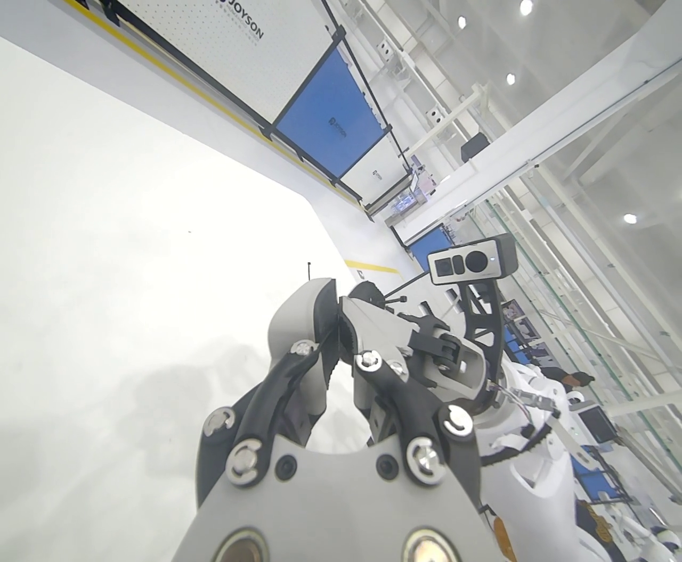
3D distance between pixel [593, 187] and pixel [82, 43]: 571cm
direct distance pixel [254, 93]–pixel [311, 104]: 52cm
sensor-to-pixel [98, 134] distance: 27cm
range to pixel [254, 93]: 187cm
pixel [82, 43] distance to camera: 106cm
Euclidean distance pixel [196, 168] to pixel [98, 134]: 12cm
